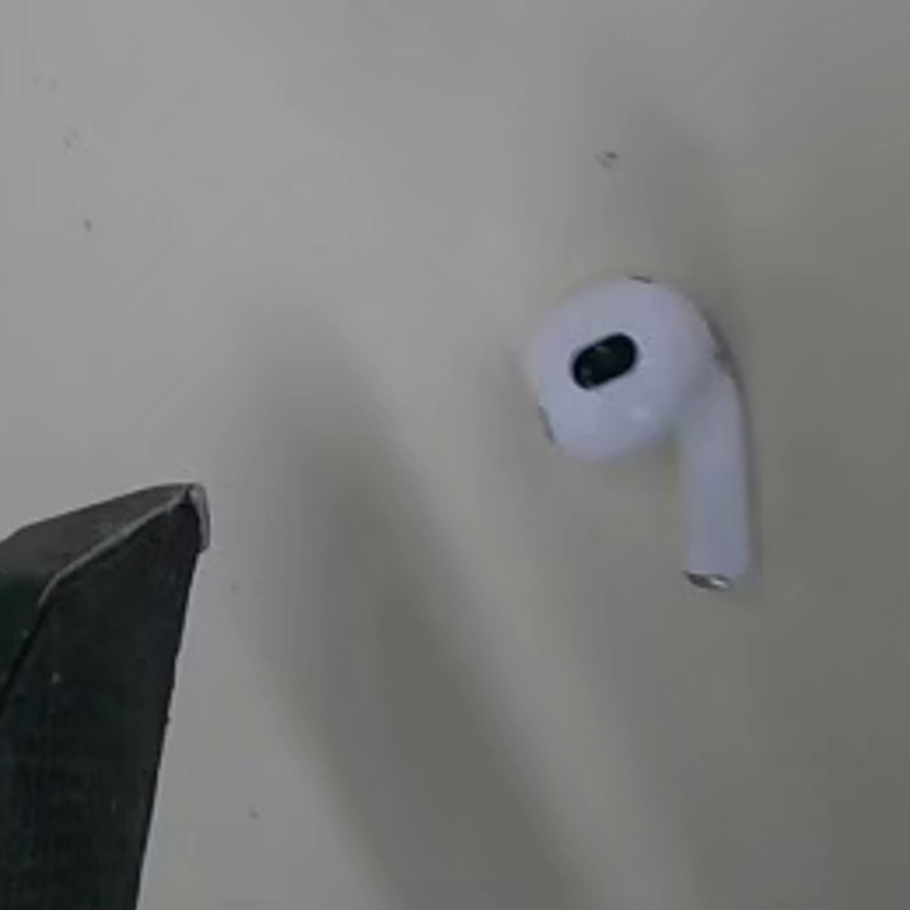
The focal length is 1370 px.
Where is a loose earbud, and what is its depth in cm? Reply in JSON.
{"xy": [635, 393], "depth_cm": 13.0}
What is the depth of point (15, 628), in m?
0.07
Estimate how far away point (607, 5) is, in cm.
12.4
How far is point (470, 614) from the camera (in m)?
0.14
